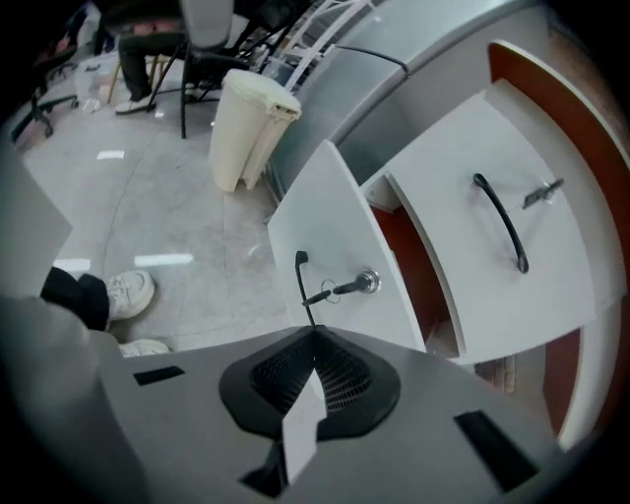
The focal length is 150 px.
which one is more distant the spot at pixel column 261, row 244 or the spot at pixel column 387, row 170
spot at pixel column 261, row 244
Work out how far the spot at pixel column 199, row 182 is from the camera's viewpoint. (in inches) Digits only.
19.5
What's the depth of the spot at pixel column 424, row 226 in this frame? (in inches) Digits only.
6.1
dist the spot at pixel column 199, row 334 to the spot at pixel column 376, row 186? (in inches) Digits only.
21.8
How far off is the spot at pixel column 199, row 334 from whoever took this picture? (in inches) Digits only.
12.7
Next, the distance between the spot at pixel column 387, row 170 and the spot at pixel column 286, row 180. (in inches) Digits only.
19.1
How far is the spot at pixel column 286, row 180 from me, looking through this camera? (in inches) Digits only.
23.4
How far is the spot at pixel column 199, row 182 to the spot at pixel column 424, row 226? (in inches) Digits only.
29.6
